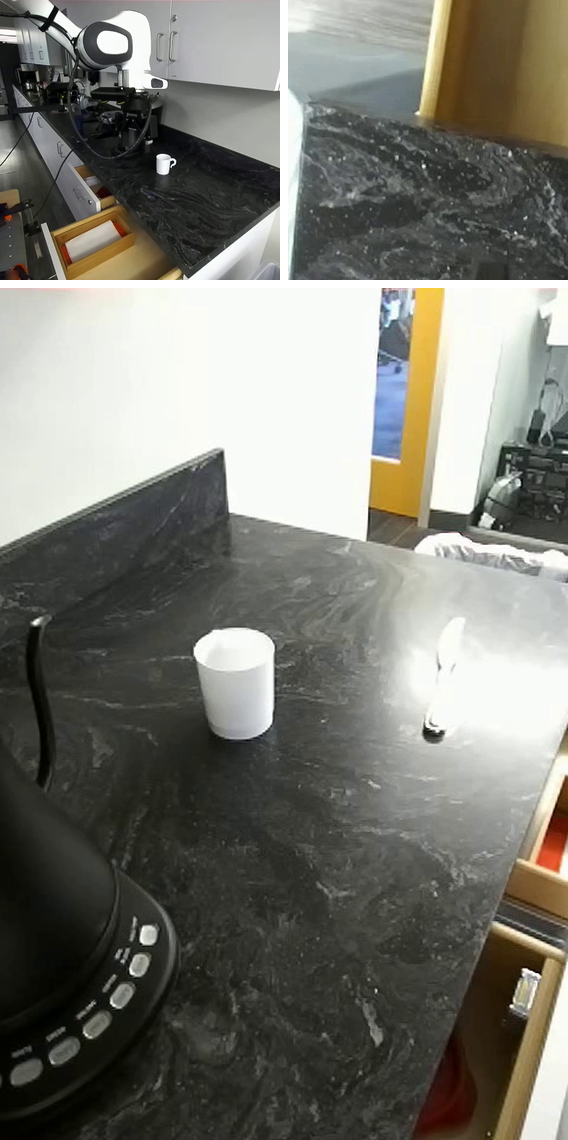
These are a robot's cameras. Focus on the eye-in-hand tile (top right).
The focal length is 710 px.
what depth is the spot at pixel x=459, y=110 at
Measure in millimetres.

567

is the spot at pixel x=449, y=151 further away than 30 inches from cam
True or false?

false

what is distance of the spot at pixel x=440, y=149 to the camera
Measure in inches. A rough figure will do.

18

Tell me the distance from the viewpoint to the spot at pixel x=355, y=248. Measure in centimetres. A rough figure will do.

49

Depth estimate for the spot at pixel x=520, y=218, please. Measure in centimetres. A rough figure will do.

45

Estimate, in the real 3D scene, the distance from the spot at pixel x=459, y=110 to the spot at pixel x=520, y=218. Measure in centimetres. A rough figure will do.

14

